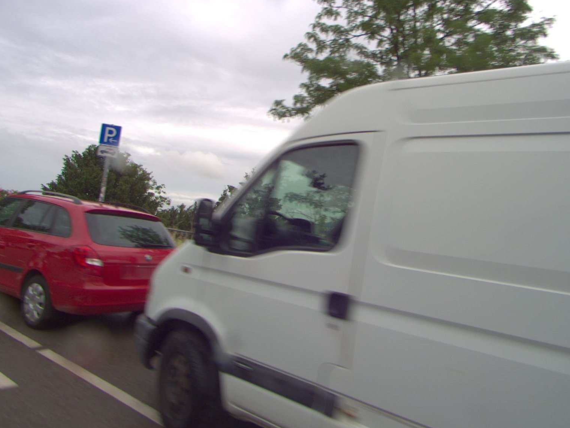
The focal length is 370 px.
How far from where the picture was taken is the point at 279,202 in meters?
2.43

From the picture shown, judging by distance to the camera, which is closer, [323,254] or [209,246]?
[323,254]

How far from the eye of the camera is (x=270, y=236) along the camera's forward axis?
246 centimetres

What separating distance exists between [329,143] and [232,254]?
0.91 meters

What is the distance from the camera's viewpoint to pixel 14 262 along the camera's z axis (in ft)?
15.3

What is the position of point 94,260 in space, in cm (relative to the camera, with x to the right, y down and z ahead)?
(-205, 49, 409)

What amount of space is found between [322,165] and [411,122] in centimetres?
60

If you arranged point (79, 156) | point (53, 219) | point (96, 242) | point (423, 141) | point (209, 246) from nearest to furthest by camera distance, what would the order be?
1. point (423, 141)
2. point (209, 246)
3. point (96, 242)
4. point (53, 219)
5. point (79, 156)

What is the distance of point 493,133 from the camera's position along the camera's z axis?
5.69 feet

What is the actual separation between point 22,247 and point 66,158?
820 inches

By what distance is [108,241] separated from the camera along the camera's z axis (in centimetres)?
419

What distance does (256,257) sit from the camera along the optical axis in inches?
91.7

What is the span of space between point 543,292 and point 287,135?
1.58 metres

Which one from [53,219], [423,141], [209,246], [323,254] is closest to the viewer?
[423,141]

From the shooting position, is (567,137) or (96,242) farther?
(96,242)

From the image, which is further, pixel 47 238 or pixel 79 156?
pixel 79 156

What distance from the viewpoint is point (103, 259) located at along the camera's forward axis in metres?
4.15

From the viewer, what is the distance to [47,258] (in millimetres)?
4288

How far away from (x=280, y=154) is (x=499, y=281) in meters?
1.45

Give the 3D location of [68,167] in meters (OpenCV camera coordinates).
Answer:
(-12.37, -2.57, 21.93)

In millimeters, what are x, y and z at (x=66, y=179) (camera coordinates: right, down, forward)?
(-12632, -1900, 22193)

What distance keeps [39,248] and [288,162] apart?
3570 mm

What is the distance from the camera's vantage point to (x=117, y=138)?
779cm
